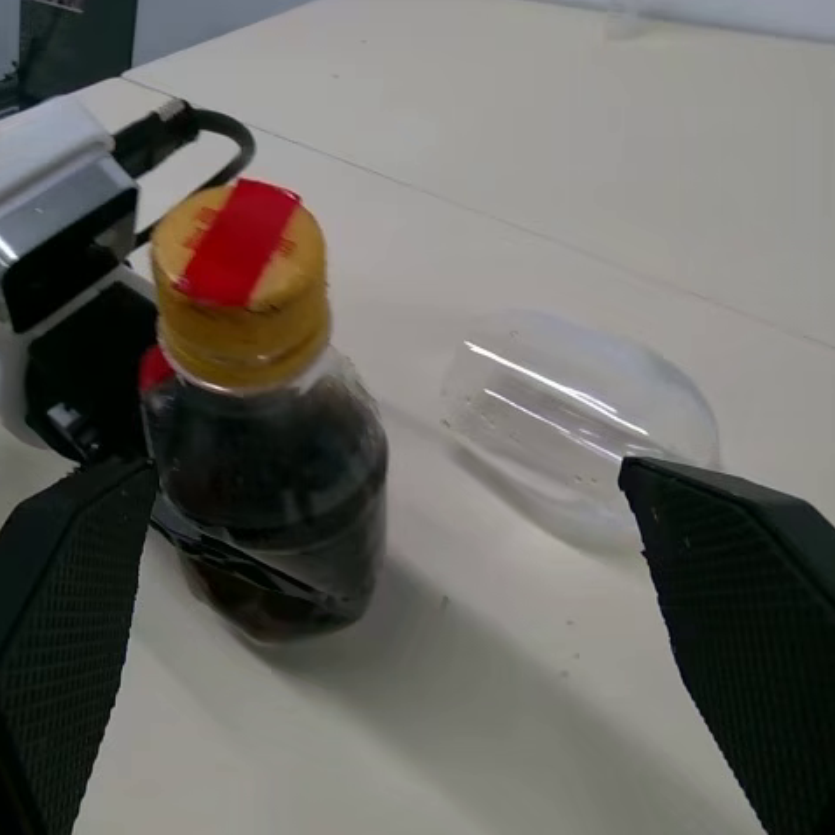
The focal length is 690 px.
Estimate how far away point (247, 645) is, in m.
0.25
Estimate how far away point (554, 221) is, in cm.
43.5
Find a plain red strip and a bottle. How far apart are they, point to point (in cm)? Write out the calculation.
Plain red strip: pixel (235, 249), depth ~ 11.3 cm
Bottle: pixel (266, 440), depth ~ 13.5 cm
Gap across the image ~ 3.2 cm
Depth gap = 13.5 - 11.3 = 2.2 cm
Straight-line distance = sqrt(gap across the image**2 + depth gap**2) = sqrt(3.2**2 + 2.2**2) = 3.9 cm
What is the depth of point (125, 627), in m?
0.09
